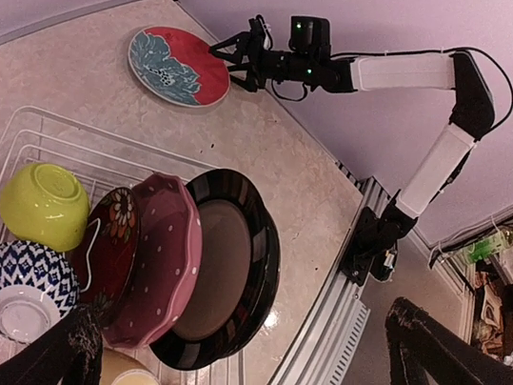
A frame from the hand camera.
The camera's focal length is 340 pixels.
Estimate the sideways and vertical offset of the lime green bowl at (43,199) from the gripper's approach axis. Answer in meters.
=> 0.196 left; 0.083 down
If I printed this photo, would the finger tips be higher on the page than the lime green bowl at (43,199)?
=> no
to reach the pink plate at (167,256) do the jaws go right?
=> no
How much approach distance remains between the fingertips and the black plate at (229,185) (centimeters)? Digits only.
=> 24.1
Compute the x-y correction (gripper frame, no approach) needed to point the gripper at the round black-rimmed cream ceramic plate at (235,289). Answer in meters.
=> 0.003 left; 0.147 down
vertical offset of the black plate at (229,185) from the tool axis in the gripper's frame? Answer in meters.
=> 0.094 down
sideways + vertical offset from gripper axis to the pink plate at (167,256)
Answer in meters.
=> 0.062 left; 0.115 down
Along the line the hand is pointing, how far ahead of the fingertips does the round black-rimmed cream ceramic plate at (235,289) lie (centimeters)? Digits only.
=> 14.5
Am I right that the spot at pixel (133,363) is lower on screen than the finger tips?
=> yes
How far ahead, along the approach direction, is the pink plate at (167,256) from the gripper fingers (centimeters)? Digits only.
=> 15.2
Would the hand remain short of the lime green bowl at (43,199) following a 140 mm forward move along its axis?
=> yes
